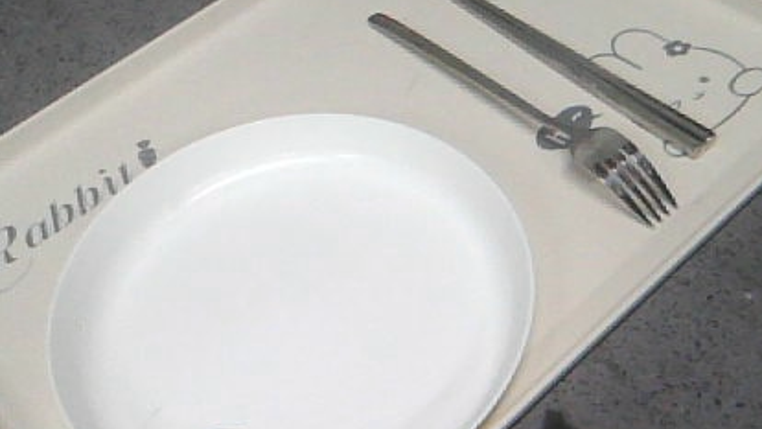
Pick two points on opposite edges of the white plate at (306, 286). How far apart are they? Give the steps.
Real size ≈ 18.3 cm
Edges: (58, 395), (526, 239)
Size in the image = sqrt((526 - 58)^2 + (395 - 239)^2) = 493 px
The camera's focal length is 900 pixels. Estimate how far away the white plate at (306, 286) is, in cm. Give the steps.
Distance from the camera = focal length * real size / size in the image = 900 * 18.3 / 493 = 33.4 cm
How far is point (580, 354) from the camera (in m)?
0.332
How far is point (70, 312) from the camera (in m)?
0.353
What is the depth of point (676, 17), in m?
0.435
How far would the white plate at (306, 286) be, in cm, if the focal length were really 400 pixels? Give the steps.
Distance from the camera = focal length * real size / size in the image = 400 * 18.3 / 493 = 14.8 cm
